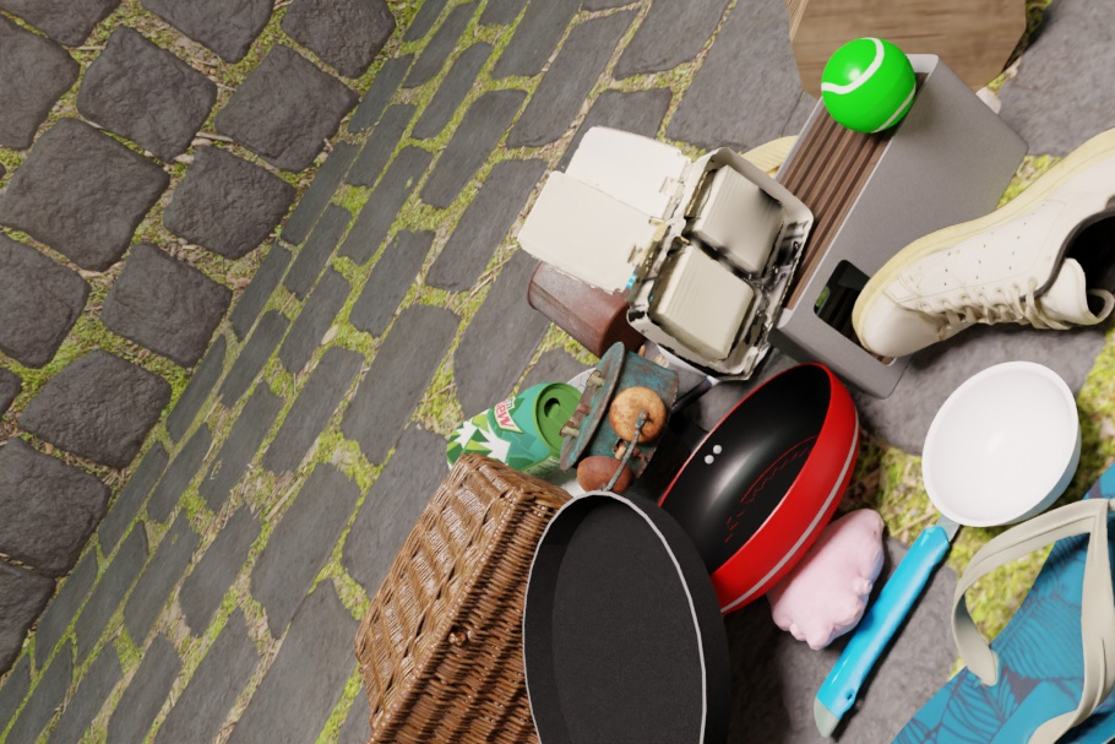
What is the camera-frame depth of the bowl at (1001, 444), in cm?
70.1
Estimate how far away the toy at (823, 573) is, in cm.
75.3
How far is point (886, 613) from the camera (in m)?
0.721
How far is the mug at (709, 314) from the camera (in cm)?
97.4
